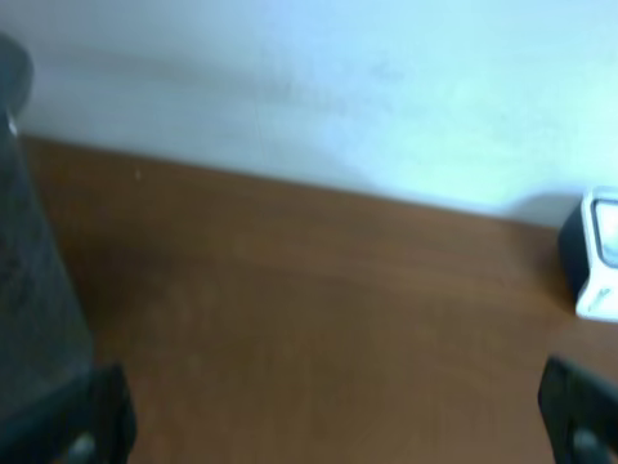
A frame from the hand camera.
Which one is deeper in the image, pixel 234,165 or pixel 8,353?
Pixel 234,165 is the farther one.
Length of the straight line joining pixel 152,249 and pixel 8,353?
It's about 25.9 centimeters.
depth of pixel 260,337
It's 42.9 centimeters away.
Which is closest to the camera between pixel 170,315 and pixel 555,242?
I'd say pixel 170,315.
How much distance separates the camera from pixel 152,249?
Around 50.0 centimeters.
